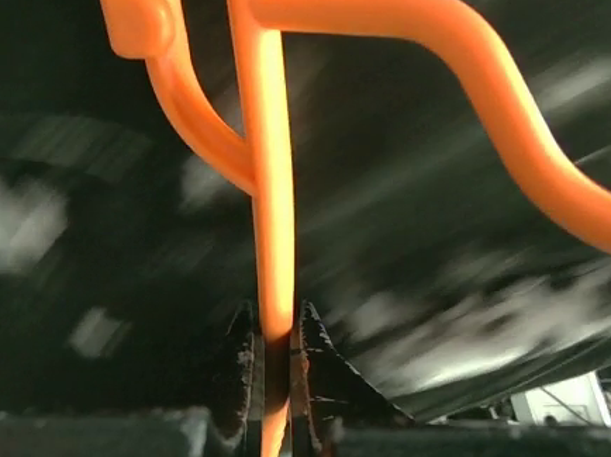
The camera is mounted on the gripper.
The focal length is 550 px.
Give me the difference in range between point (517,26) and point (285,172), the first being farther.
0.025 metres
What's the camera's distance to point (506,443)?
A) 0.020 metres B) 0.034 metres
B
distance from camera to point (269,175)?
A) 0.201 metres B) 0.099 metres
B
